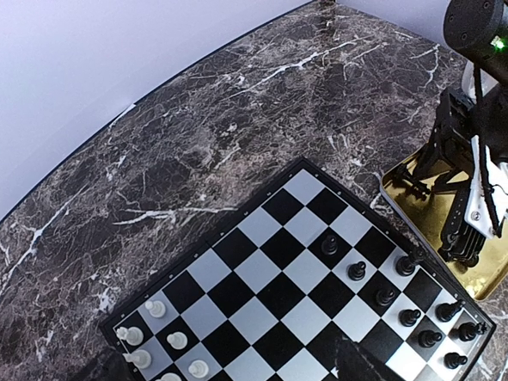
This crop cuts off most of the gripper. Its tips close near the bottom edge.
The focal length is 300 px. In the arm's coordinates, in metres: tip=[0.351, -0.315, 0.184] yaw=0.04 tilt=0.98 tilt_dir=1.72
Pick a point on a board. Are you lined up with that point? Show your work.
Board: at (262, 304)
Where the gripper would land, going straight down: (261, 366)
Error right in the picture ≈ 0.003 m
Error up in the picture ≈ 0.054 m
Picture right, in the arm's axes = (cos(yaw), sin(yaw)) = (cos(0.04), sin(0.04)) = (0.999, 0.040)
Picture up, in the arm's axes = (-sin(yaw), cos(yaw)) = (-0.040, 0.999)
Move = error right × picture right + error up × picture up = 0.003 × (0.999, 0.040) + 0.054 × (-0.040, 0.999) = (0.001, 0.054) m
Target = tip + move = (0.351, -0.315) + (0.001, 0.054) = (0.352, -0.261) m
Length of the move = √(0.001² + 0.054²) = 0.054 m
Lined up (within 0.02 m)? 0.054 ≥ 0.02, so no
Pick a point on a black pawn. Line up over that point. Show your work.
Black pawn: at (453, 360)
Where the gripper would land, going straight down: (261, 366)
Error right in the picture ≈ 0.171 m
Error up in the picture ≈ -0.024 m, ignoring height (the point only appears above the landing spot because of the viewpoint)
Picture right, in the arm's axes = (cos(yaw), sin(yaw)) = (cos(0.04), sin(0.04)) = (0.999, 0.040)
Picture up, in the arm's axes = (-sin(yaw), cos(yaw)) = (-0.040, 0.999)
Move = error right × picture right + error up × picture up = 0.171 × (0.999, 0.040) + (-0.024) × (-0.040, 0.999) = (0.172, -0.017) m
Target = tip + move = (0.351, -0.315) + (0.172, -0.017) = (0.523, -0.332) m
Length of the move = √(0.172² + (-0.017)²) = 0.173 m
Lined up before the move (within 0.02 m)? 0.173 ≥ 0.02, so no
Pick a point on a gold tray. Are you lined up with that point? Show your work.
Gold tray: at (425, 217)
Where the gripper would land, going straight down: (261, 366)
Error right in the picture ≈ 0.186 m
Error up in the picture ≈ 0.128 m
Picture right, in the arm's axes = (cos(yaw), sin(yaw)) = (cos(0.04), sin(0.04)) = (0.999, 0.040)
Picture up, in the arm's axes = (-sin(yaw), cos(yaw)) = (-0.040, 0.999)
Move = error right × picture right + error up × picture up = 0.186 × (0.999, 0.040) + 0.128 × (-0.040, 0.999) = (0.181, 0.135) m
Target = tip + move = (0.351, -0.315) + (0.181, 0.135) = (0.532, -0.180) m
Length of the move = √(0.181² + 0.135²) = 0.226 m
Lined up (within 0.02 m)? 0.226 ≥ 0.02, so no
